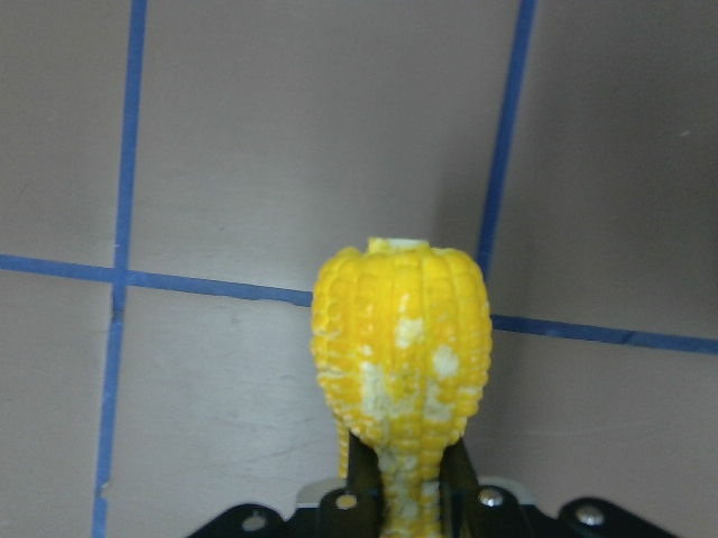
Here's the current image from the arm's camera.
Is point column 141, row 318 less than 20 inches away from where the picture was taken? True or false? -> true
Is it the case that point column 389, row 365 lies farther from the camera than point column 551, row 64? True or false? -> false
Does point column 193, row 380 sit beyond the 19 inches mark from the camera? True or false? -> false
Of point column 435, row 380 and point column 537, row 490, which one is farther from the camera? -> Point column 537, row 490 is further away.
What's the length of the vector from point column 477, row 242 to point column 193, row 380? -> The distance is about 8.5 inches.
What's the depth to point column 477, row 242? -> The camera is 13.3 inches from point column 477, row 242.
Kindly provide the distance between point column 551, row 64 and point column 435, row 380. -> Close to 10.2 inches.
